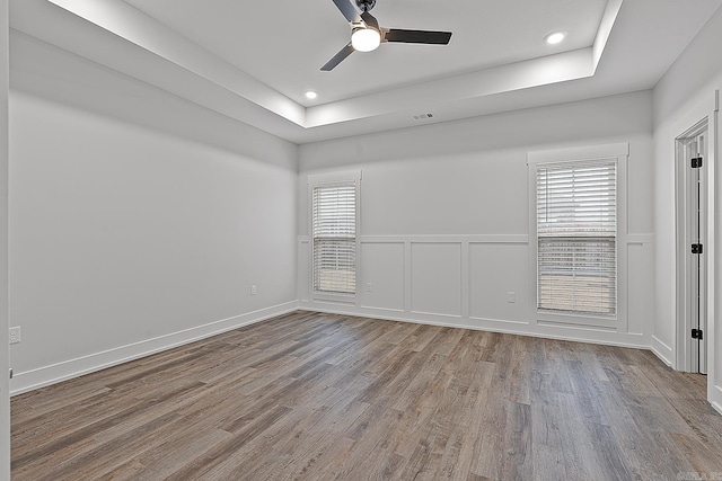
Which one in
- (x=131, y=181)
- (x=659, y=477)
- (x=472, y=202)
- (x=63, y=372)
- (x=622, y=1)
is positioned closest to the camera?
(x=659, y=477)

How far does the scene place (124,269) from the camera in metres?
3.41

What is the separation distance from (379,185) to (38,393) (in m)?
4.25

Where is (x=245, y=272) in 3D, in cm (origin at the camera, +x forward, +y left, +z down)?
(485, 159, 43)

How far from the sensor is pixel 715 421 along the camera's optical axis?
7.43 ft

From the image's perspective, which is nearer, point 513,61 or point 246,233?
point 513,61

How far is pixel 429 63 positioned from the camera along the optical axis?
3760 millimetres

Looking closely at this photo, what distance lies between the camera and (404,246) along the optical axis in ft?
16.6

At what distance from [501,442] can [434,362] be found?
1.36 m

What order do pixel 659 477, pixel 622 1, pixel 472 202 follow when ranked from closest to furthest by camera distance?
pixel 659 477 → pixel 622 1 → pixel 472 202

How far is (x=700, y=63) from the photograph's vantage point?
2740 mm

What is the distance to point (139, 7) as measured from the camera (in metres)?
2.82

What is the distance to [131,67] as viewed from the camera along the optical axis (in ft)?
10.6

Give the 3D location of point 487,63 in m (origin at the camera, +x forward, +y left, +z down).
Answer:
(3.77, -1.36, -1.89)

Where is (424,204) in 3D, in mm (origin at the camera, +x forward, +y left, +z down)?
(4938, -893, -506)

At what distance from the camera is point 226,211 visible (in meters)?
4.55

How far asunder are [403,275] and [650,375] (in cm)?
285

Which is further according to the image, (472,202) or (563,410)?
(472,202)

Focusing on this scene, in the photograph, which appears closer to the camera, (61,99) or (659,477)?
(659,477)

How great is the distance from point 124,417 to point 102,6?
2973 millimetres

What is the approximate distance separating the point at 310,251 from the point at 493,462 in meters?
4.32

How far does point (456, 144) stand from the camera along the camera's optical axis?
473 cm

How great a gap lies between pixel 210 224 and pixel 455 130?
339 centimetres
